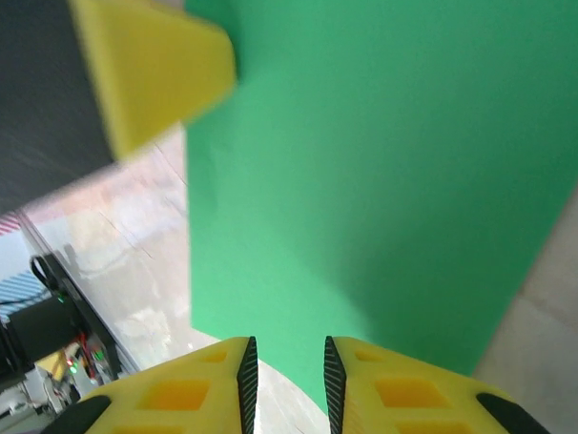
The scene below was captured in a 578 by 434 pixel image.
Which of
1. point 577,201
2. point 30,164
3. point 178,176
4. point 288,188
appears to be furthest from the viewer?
point 178,176

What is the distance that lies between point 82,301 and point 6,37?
1.338 feet

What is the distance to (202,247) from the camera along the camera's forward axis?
0.509ft

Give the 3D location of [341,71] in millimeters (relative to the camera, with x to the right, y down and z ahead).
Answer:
(11, -31, 79)

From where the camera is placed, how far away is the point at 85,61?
2.83 inches

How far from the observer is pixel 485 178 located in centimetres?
6.6

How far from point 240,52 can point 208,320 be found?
124 mm

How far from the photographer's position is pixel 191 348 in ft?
0.686

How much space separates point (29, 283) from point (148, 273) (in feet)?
1.976

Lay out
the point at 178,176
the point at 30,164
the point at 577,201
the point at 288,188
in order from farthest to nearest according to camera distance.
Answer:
the point at 178,176 > the point at 288,188 > the point at 30,164 > the point at 577,201

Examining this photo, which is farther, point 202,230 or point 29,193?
point 202,230

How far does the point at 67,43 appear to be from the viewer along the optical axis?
0.229ft

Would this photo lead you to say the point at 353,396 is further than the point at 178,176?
No

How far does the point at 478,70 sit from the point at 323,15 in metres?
0.034

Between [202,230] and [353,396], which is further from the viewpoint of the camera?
[202,230]

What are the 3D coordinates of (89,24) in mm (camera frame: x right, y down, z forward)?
(-38, -36, 69)

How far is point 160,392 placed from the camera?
0.224 ft

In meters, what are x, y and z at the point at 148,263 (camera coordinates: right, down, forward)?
(-0.081, 0.027, 0.214)

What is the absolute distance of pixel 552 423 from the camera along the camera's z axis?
2.85 inches

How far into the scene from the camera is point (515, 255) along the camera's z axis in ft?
0.219

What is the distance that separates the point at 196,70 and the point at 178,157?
5.8 cm

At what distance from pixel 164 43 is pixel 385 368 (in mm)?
82

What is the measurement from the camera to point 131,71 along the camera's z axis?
0.078 meters
